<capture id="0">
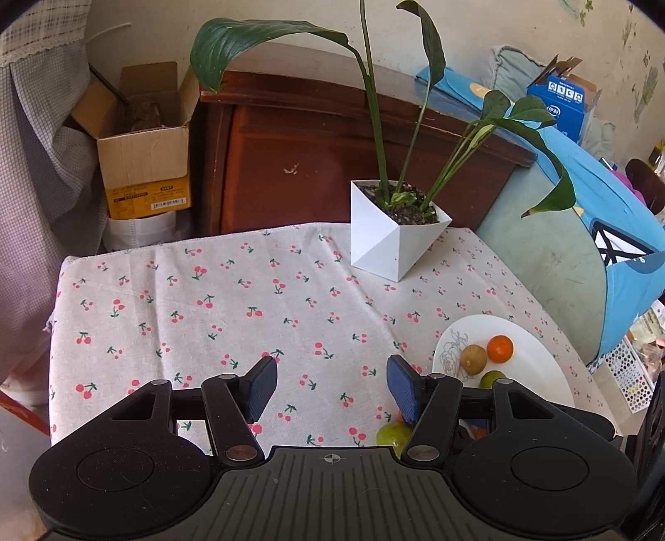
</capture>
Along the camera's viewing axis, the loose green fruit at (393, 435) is 201 millimeters out.
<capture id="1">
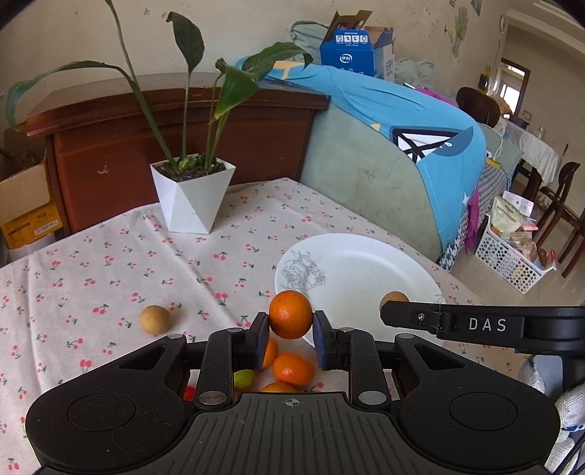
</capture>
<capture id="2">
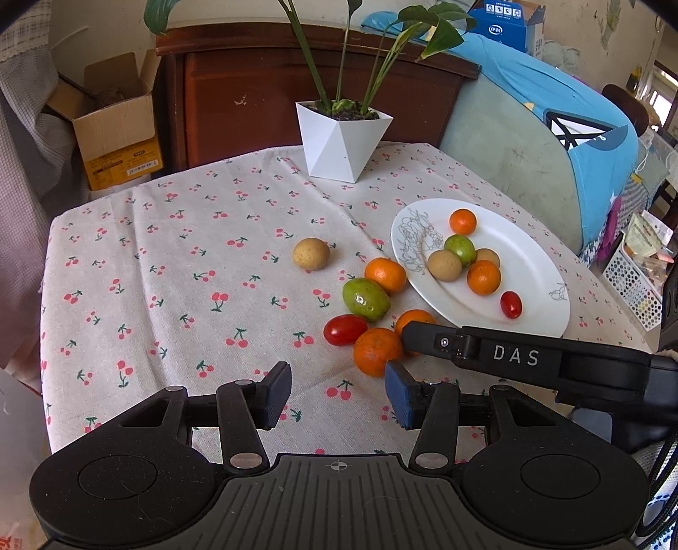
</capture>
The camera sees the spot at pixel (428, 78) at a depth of 399 millimeters.
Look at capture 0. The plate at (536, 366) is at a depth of 303 millimeters.
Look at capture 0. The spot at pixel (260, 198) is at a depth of 307 millimeters.
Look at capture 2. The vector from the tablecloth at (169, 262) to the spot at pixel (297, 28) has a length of 266 millimeters.
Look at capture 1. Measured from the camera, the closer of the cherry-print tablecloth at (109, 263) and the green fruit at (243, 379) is the green fruit.
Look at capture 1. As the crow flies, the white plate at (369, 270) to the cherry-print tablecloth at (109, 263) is 317 millimeters.
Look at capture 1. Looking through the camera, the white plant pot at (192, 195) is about 297 millimeters away.
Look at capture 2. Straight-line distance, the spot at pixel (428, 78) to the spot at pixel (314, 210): 312 millimeters.
